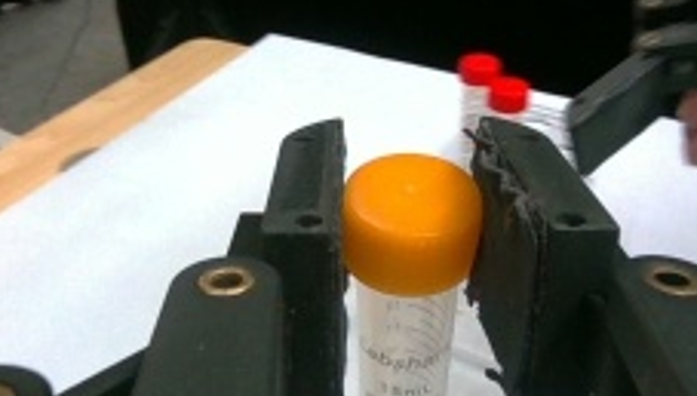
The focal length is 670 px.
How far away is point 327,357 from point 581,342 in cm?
2.9

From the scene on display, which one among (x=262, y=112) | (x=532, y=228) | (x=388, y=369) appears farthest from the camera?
(x=262, y=112)

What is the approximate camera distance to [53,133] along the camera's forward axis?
569 millimetres

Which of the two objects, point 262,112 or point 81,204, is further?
point 262,112

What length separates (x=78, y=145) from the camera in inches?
21.70

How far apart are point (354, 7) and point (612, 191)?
34.42 inches

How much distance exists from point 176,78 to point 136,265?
0.951 ft

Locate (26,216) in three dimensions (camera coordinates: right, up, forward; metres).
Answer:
(-0.216, -0.012, 0.447)

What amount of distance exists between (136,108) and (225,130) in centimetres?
11.5

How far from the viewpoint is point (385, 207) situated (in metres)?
0.086

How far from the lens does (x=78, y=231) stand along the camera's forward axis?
0.434 m

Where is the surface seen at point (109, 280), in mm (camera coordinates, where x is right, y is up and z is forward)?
(-142, -49, 399)

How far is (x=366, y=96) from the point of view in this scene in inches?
22.99

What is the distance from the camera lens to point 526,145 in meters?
0.089

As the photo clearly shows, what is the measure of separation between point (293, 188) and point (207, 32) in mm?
1604

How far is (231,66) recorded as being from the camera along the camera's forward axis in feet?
2.064

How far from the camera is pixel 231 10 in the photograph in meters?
1.511

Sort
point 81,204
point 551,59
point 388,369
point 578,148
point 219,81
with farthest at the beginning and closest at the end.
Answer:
point 551,59 > point 219,81 > point 81,204 > point 578,148 > point 388,369

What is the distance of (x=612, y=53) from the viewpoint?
99.8 cm

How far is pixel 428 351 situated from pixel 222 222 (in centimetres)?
35.8

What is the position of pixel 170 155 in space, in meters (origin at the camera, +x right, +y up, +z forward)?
(-0.136, 0.033, 0.507)

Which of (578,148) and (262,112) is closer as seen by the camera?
(578,148)

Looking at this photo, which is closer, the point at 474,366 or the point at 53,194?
the point at 474,366
